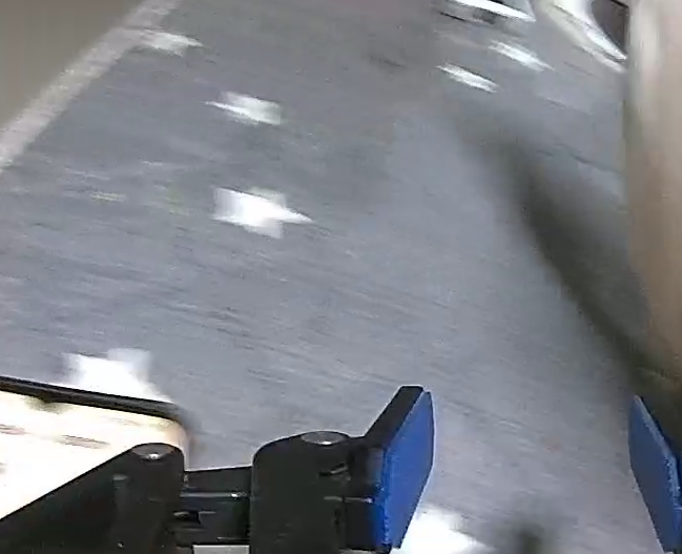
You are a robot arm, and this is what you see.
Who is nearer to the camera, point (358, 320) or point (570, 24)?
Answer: point (358, 320)
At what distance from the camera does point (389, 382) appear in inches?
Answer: 9
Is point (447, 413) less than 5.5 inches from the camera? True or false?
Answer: false
